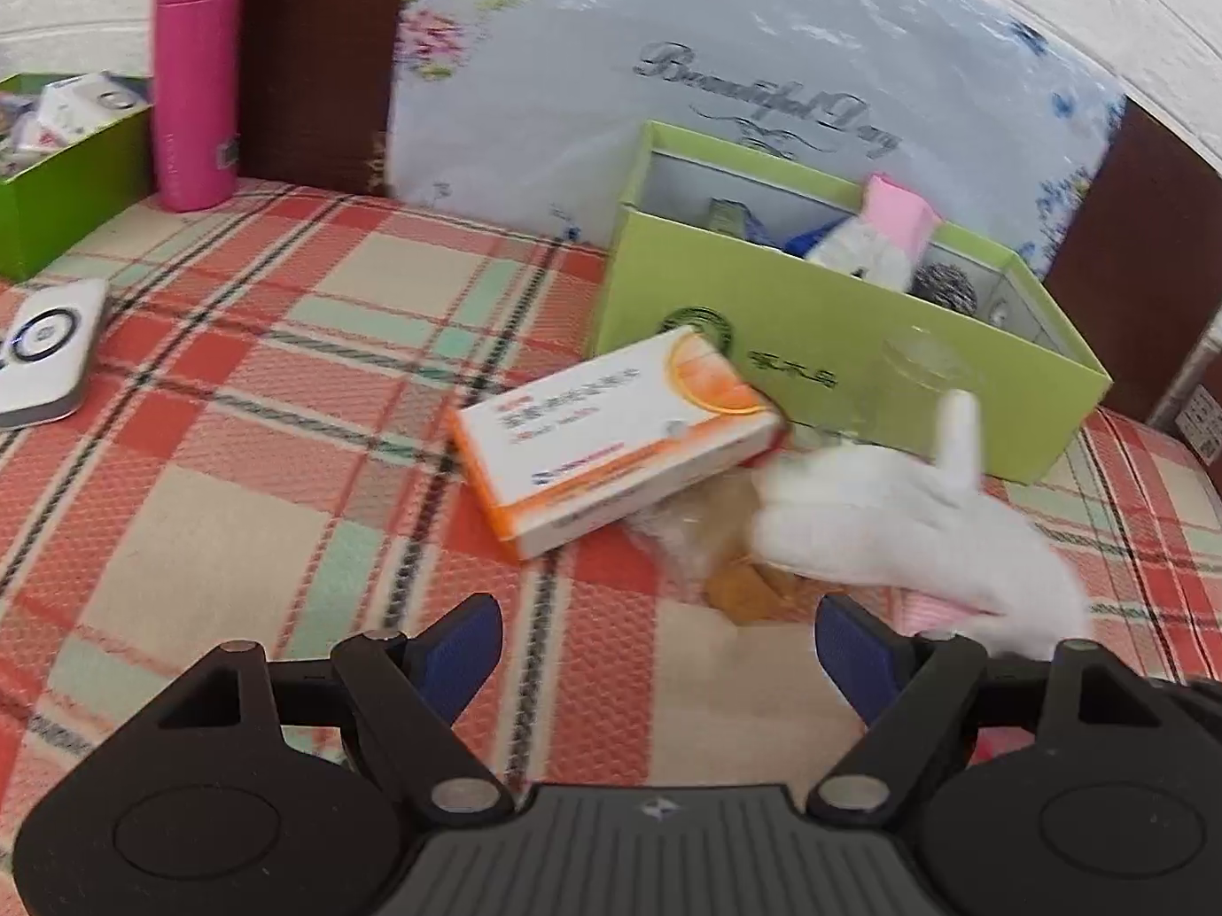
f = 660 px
Question: From the point of view of a person staring straight into this camera, is the lime-green box @ (843, 367) toward their left or right?
Answer: left

Question: If the arm must stay on the far side of the pink bottle @ (198, 70) from the small gold packet @ (741, 584), which side of the pink bottle @ (198, 70) should it be on, left or right?
Answer: left

Question: Laying a cloth over one half of the frame, right or left, which half leaves the part of the lime-green box @ (843, 367) covered?
Answer: right

Question: If the image is revealed gradually from the bottom up, which of the pink bottle @ (198, 70) or the small gold packet @ (741, 584) appears last?
Answer: the pink bottle

